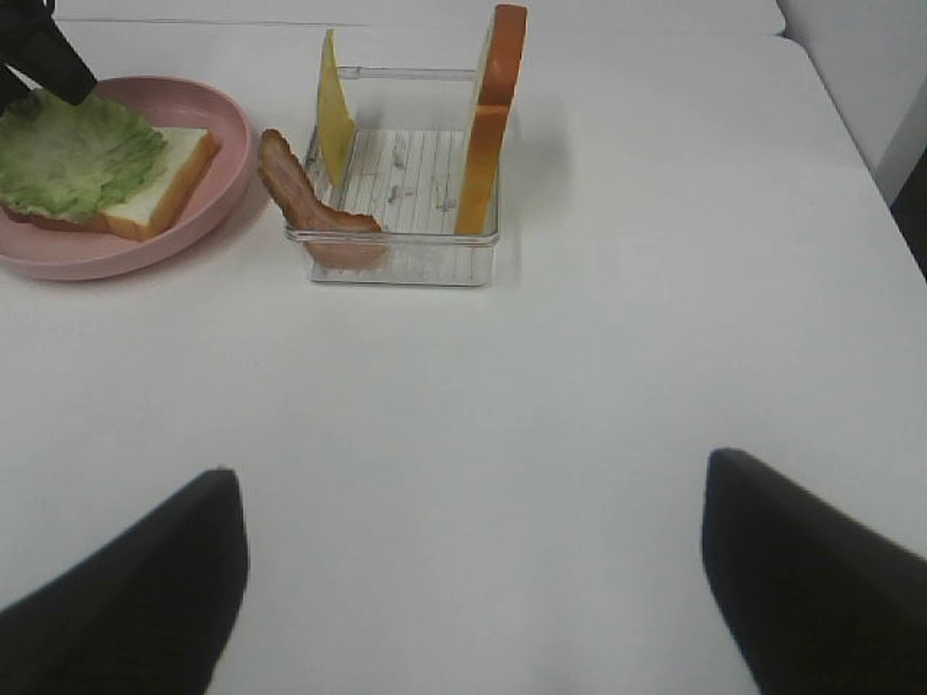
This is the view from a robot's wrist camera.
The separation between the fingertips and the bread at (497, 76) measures 350 mm.
